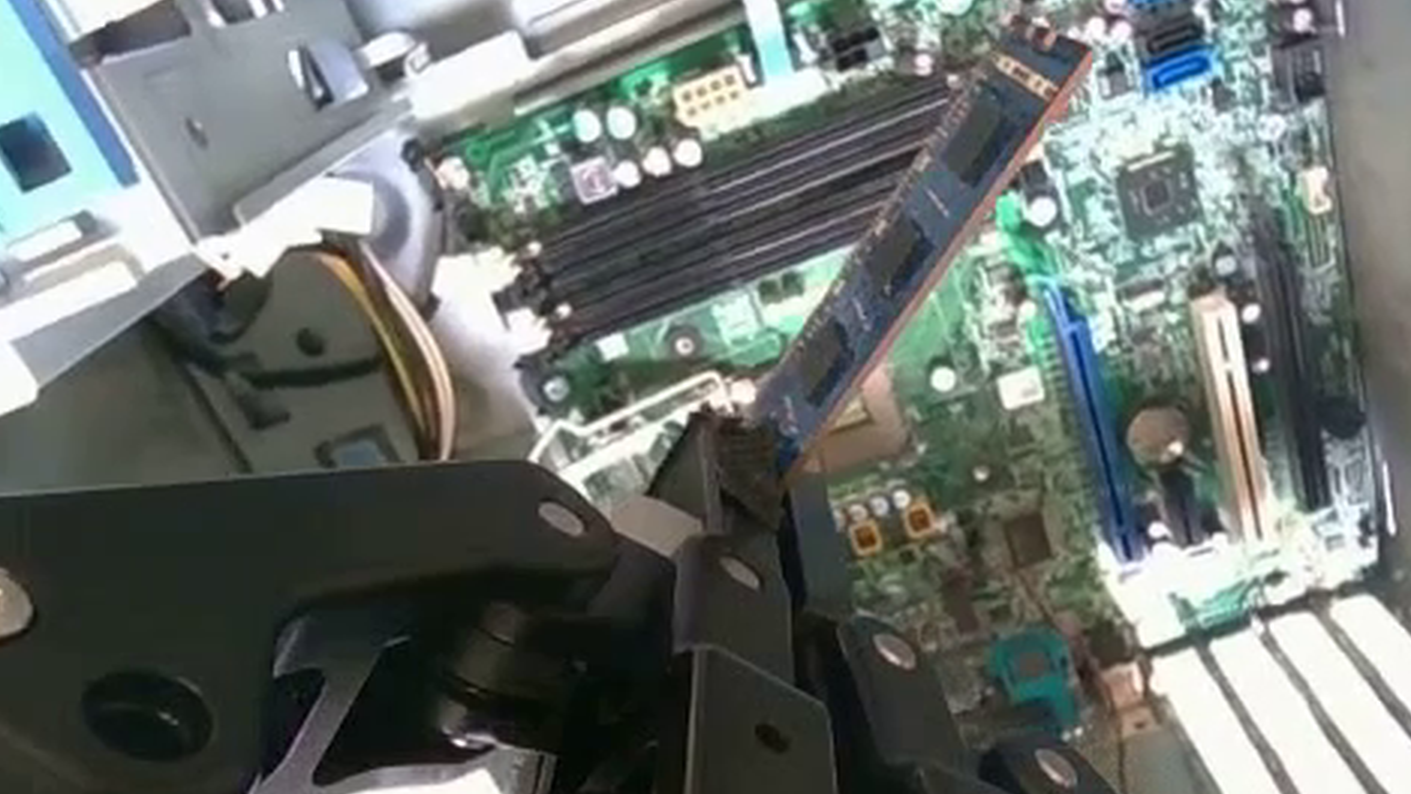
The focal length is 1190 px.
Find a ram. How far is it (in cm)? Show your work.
Position in the image: (934, 230)
Edges: (778, 431), (1046, 49)
Size in the image = sqrt((1046 - 778)^2 + (431 - 49)^2) = 467 px
Real size: about 5.7 cm
Depth = focal length * real size / size in the image = 1190 * 5.7 / 467 = 14.5 cm
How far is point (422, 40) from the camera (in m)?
0.346
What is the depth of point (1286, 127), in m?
0.337
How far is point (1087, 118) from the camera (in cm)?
33.8
